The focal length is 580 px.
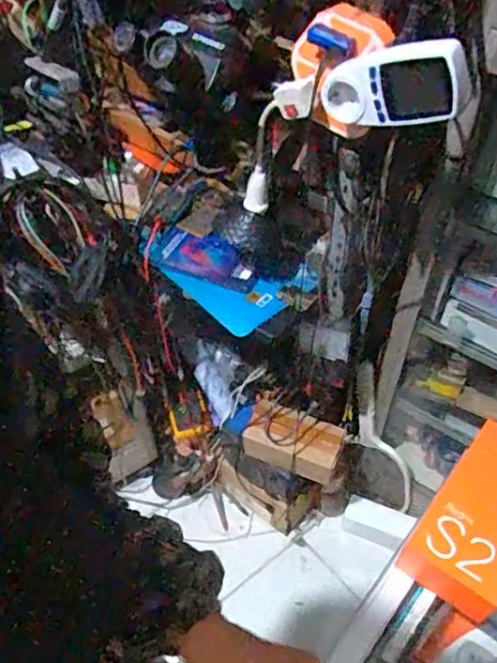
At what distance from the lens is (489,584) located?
463 millimetres

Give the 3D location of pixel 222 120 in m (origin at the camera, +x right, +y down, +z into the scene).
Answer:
(-0.035, -0.315, 0.946)

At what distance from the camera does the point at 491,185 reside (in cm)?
98.6

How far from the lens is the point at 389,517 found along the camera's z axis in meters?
1.402

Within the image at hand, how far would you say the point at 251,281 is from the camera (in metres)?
1.028

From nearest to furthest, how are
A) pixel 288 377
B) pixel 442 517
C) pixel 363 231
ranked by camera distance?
1. pixel 442 517
2. pixel 363 231
3. pixel 288 377

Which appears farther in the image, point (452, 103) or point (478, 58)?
point (478, 58)

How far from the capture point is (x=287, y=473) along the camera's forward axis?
1.277 meters

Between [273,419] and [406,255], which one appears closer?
[406,255]

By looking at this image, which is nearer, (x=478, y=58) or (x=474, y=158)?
(x=478, y=58)

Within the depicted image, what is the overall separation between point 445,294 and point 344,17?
0.532 meters

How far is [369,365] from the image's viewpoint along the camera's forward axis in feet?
3.921

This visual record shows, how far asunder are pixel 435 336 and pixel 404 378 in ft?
0.598

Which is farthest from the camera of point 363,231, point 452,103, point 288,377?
point 288,377

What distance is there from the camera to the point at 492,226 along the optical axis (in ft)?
3.167

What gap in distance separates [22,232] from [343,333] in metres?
0.565

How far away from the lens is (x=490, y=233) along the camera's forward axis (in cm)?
97.3

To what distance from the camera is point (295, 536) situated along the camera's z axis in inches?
58.26

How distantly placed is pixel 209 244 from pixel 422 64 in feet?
1.746

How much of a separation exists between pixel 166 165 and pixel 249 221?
1.039 ft

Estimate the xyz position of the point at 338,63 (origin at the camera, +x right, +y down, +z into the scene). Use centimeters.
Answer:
(10.7, -29.9, 70.4)

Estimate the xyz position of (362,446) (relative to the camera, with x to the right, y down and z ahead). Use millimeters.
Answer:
(272, 276, 1334)

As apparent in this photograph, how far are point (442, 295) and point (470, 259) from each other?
0.275 feet
